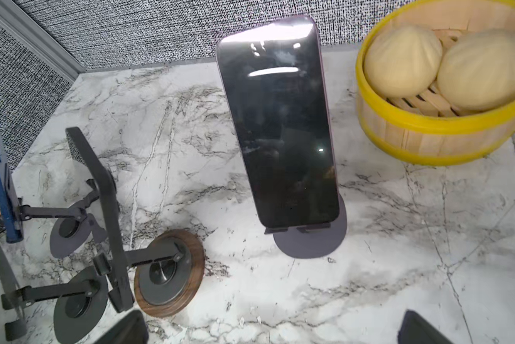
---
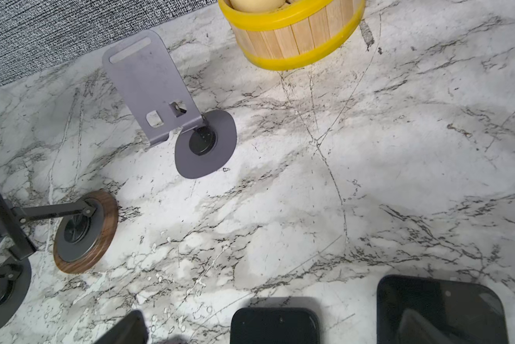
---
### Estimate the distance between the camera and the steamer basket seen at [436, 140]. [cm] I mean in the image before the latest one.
Looking through the camera, the steamer basket seen at [436, 140] is about 23.8 centimeters away.

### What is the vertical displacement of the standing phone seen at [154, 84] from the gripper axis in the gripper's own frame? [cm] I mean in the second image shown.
Looking through the wrist camera, the vertical separation between the gripper's forward line and the standing phone seen at [154, 84] is 5.6 centimeters up.

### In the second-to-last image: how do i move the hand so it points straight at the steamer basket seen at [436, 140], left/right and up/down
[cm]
In its own frame, the gripper should go toward the steamer basket seen at [436, 140] by 14.6 centimeters to the right and 1.2 centimeters up.

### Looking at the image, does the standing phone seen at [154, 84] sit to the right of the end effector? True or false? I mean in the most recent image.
false

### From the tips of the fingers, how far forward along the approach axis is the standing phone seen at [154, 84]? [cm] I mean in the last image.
The approach-axis offset between the TCP and the standing phone seen at [154, 84] is 18.0 centimeters.

